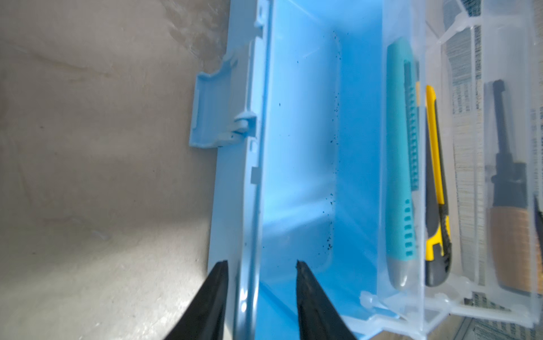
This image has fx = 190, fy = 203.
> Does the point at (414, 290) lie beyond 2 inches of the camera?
Yes.
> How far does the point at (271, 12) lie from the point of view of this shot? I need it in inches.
3.6
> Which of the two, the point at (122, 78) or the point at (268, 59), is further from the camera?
point at (122, 78)
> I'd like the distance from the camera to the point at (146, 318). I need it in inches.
4.8
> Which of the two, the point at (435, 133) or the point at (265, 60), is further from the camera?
point at (435, 133)
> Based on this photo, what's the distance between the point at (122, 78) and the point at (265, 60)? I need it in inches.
3.7
